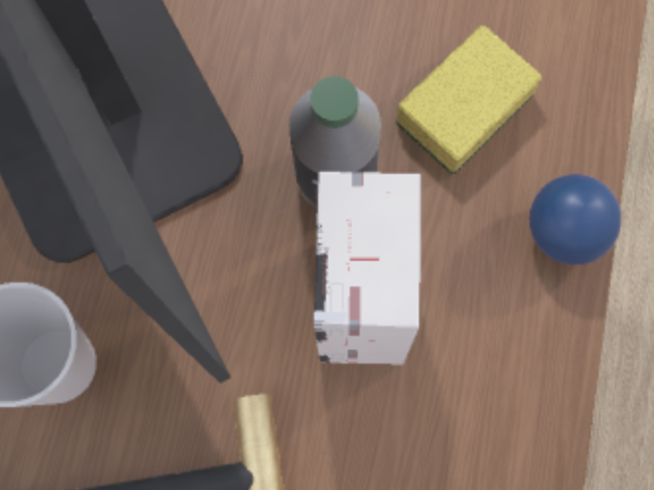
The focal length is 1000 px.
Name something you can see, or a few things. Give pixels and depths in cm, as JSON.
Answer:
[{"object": "cup", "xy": [20, 348], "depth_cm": 72.7}, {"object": "ball", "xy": [575, 220], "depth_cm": 69.0}, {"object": "bottle", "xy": [332, 133], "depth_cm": 63.6}]

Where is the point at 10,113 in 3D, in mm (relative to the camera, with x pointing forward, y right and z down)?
(775, -242, -102)

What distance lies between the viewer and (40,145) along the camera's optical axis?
2.522 feet

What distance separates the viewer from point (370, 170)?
2.294 feet

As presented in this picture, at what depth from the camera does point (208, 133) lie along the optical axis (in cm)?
76.9

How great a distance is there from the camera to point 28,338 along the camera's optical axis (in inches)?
28.73

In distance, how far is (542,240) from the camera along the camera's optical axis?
2.331 feet

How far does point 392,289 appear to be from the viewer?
0.579m

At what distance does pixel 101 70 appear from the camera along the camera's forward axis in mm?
688

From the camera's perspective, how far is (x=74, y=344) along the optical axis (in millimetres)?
637

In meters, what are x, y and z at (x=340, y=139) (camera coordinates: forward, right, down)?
(0.640, 0.009, -0.068)
